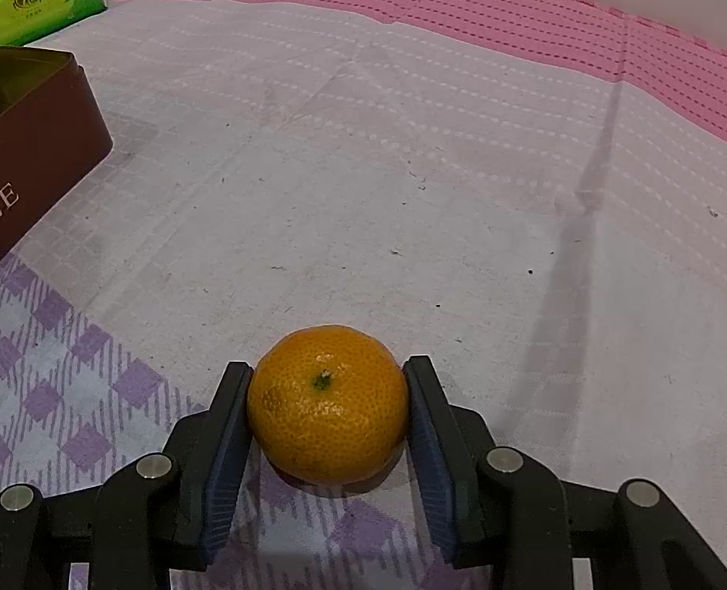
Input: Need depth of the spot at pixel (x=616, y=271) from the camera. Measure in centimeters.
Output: Around 14.8 cm.
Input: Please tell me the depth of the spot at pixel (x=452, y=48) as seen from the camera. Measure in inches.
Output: Around 9.5 in.
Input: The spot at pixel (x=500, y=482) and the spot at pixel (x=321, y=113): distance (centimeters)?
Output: Around 17.6 cm.
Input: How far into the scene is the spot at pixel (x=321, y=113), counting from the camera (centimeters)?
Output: Around 20.2 cm.
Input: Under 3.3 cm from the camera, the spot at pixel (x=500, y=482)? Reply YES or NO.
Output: NO.
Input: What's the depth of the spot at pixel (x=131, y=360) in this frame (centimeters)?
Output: Around 13.1 cm.
